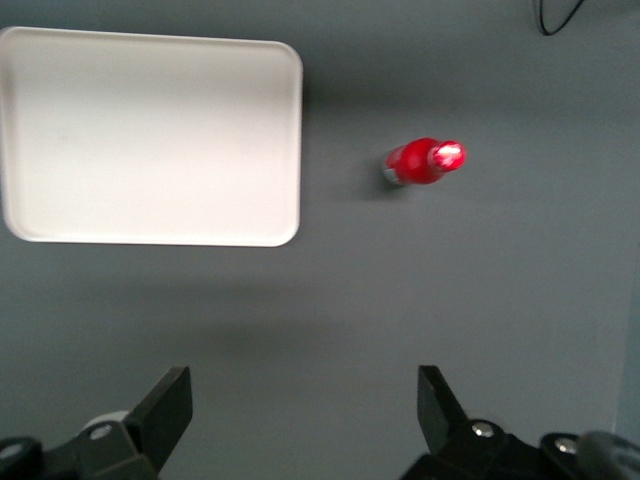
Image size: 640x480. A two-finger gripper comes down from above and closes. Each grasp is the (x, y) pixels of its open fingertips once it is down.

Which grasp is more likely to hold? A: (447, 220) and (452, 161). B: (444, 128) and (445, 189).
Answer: B

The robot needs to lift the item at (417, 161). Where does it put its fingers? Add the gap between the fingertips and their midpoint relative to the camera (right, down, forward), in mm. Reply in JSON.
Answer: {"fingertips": [[436, 189], [438, 129]], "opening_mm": 58, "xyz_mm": [111, -80, 378]}

